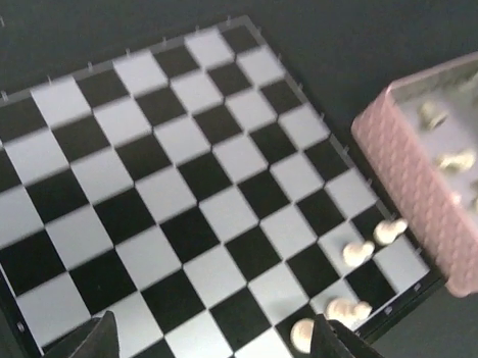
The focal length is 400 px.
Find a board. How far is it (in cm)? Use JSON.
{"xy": [165, 185], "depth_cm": 27.6}
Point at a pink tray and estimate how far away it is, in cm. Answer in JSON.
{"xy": [463, 240], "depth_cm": 28.6}
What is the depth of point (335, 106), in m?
0.35
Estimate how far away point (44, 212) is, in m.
0.25
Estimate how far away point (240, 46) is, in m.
0.34
